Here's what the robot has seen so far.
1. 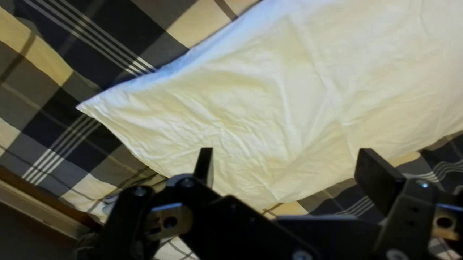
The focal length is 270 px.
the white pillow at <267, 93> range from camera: 0.401 metres.
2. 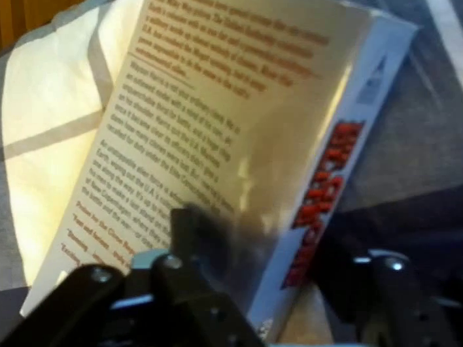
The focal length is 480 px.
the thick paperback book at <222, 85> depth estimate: 0.165 metres.
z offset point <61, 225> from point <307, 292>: 0.054 metres.
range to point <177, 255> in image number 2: 0.128 metres.
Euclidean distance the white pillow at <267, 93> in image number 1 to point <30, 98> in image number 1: 0.476 metres.
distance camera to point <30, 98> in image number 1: 0.530 metres.
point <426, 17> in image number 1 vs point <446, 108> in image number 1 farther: Point <446, 108> in image number 1.
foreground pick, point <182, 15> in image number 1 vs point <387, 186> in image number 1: Point <387, 186> in image number 1.
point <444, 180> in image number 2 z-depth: 0.144 metres.
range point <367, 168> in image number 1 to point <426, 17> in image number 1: 0.323 metres.
